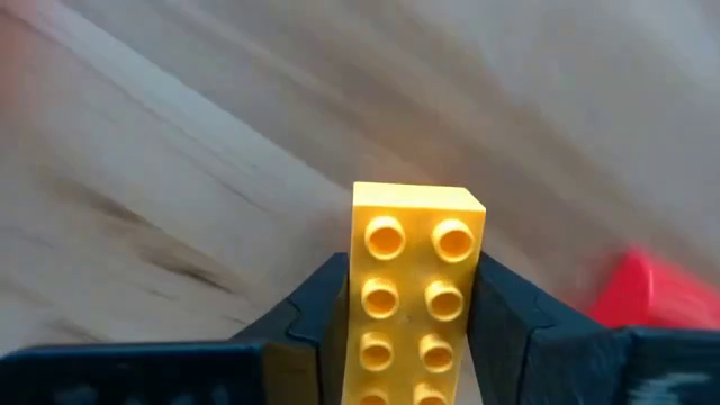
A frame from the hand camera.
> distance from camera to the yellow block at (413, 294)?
approx. 8.8 centimetres
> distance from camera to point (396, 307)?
approx. 8.6 centimetres
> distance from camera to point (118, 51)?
approx. 10.5 centimetres
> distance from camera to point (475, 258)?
approx. 8.8 centimetres
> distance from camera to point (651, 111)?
approx. 11.3 centimetres
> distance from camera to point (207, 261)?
approx. 12.2 centimetres
